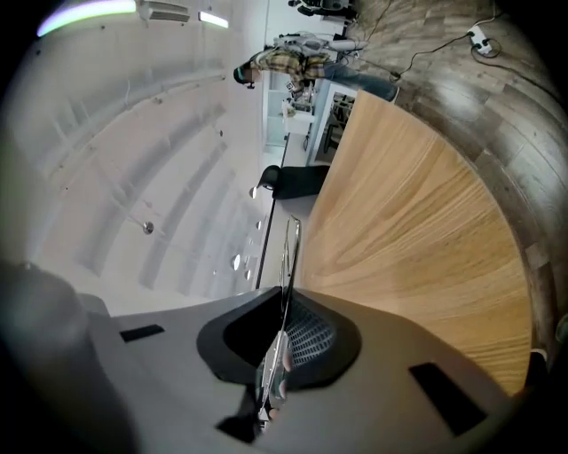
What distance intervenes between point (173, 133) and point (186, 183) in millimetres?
1348

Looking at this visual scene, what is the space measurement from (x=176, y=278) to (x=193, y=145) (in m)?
3.705

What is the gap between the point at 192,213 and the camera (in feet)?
11.567

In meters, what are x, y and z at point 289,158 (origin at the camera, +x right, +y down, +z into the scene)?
(0.056, -0.716, 1.388)

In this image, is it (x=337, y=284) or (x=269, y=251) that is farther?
(x=269, y=251)

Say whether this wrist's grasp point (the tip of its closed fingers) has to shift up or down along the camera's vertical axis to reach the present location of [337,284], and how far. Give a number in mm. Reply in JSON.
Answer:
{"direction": "down", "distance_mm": 100}

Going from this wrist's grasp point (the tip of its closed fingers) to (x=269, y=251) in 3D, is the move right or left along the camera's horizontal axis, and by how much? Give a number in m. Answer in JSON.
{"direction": "left", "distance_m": 0.090}

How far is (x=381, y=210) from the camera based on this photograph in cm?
19.9

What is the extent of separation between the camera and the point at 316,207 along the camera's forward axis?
66.9cm

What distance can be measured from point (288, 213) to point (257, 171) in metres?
5.358

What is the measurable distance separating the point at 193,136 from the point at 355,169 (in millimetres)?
4325

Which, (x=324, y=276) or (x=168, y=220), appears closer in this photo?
(x=324, y=276)

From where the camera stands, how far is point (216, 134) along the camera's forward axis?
3.925 m

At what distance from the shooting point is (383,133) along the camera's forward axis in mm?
190

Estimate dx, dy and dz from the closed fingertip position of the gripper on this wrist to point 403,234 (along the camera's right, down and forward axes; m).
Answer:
(0.167, -0.038, 0.039)

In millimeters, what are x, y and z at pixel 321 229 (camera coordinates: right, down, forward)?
(147, 24, 519)

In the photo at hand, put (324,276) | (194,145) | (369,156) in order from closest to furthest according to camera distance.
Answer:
(369,156) < (324,276) < (194,145)

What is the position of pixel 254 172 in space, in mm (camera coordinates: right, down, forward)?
(-1362, -2284, 5719)

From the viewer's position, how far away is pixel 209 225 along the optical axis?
4.413m

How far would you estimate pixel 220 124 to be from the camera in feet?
12.858

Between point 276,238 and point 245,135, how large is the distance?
5188 millimetres

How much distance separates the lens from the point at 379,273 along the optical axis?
0.583 ft

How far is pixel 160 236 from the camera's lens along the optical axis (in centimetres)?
243.5

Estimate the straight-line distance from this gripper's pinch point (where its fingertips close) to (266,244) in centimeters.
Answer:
76.3

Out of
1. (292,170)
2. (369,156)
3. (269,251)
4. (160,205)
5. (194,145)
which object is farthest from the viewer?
(194,145)

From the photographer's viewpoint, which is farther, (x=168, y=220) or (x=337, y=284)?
(x=168, y=220)

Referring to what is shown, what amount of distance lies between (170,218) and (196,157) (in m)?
1.907
